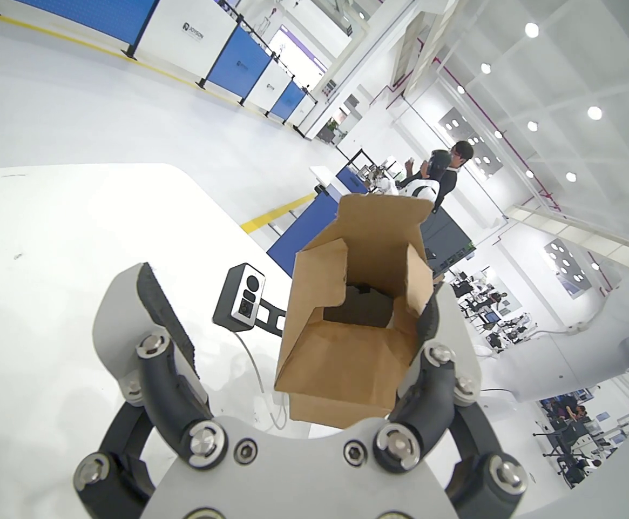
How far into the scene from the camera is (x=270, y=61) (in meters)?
4.45

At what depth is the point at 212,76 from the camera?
152.05 inches

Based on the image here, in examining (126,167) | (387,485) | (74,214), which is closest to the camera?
(387,485)

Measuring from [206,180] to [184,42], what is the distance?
2367mm

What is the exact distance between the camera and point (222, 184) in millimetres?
2396

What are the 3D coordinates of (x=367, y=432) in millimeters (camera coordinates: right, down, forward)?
(13, 43, 62)

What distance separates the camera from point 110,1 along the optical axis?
2.19 m

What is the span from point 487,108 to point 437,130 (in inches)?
48.51

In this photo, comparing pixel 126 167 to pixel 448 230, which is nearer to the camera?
pixel 126 167

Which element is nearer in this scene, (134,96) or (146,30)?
(134,96)

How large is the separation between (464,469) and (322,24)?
7633 millimetres

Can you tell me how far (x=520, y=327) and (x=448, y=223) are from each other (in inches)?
120.04

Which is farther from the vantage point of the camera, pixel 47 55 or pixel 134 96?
pixel 134 96

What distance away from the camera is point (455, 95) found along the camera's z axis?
6.42 m

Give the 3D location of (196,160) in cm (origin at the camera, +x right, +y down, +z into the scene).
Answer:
(-108.3, -91.2, 233.5)

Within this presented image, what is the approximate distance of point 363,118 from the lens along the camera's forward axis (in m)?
6.78

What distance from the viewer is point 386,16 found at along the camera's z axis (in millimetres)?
4754

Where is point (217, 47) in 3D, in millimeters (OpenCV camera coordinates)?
(-1355, -2993, 3555)

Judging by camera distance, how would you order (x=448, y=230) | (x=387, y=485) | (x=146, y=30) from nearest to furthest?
(x=387, y=485) → (x=146, y=30) → (x=448, y=230)

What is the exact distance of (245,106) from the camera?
5.07 m

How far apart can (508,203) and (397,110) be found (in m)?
3.64

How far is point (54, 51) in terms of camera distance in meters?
1.83

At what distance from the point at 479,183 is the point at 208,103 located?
635.7cm
